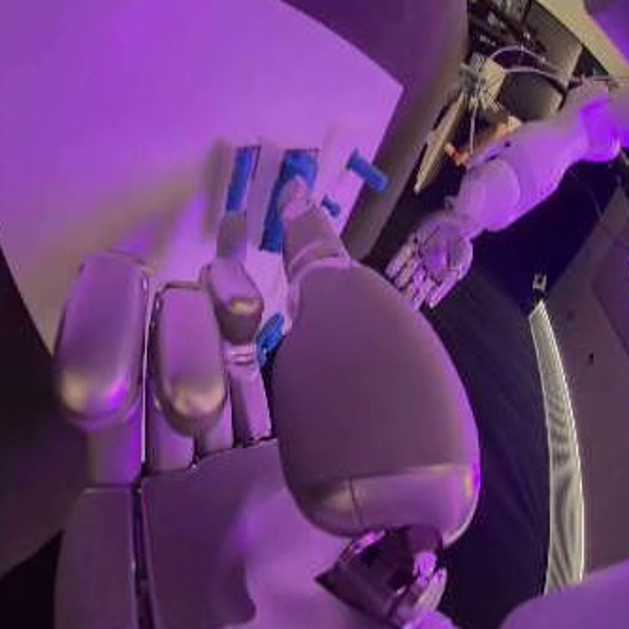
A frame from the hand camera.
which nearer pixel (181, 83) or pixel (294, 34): pixel (181, 83)
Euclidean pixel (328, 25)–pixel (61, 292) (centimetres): 20.1
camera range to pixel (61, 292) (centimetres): 7.9
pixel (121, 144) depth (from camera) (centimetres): 7.3
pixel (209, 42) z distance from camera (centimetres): 7.8
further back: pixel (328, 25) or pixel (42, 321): pixel (328, 25)
